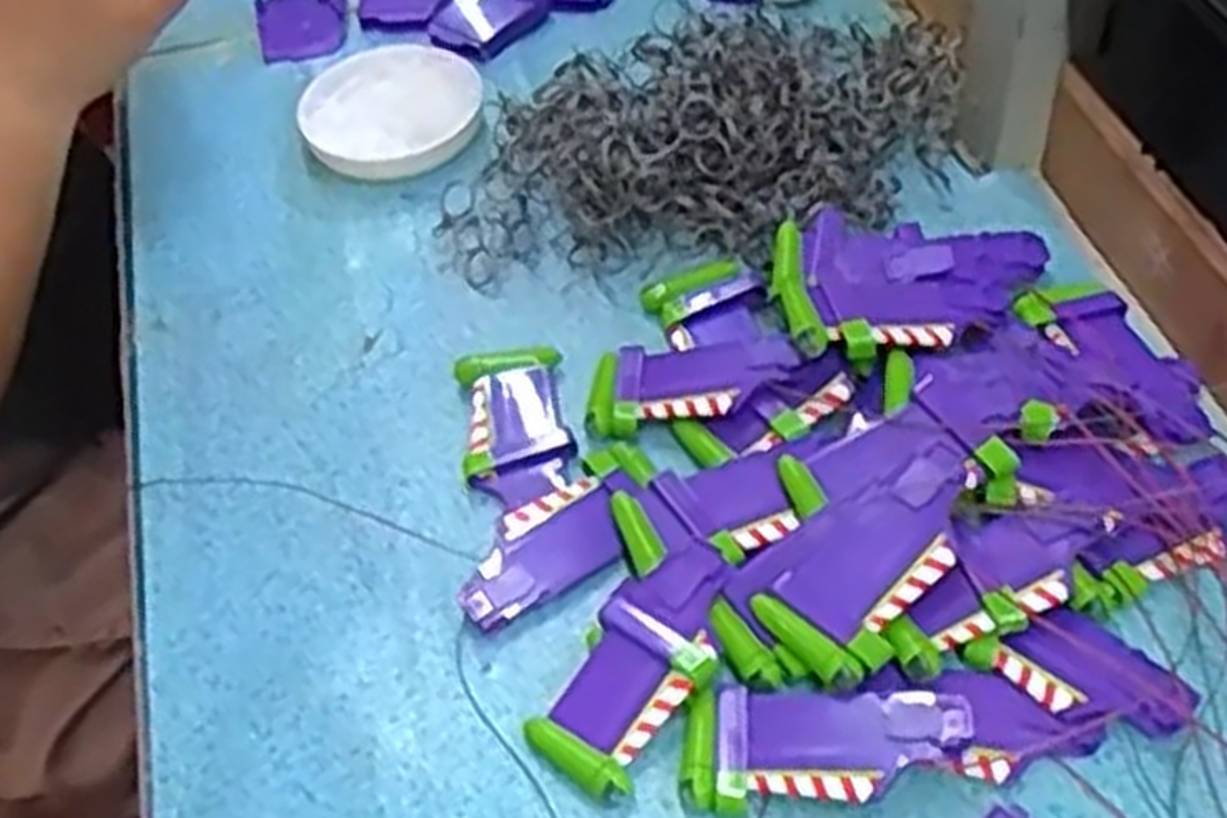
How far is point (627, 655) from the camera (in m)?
0.446
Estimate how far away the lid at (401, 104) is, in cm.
67.0
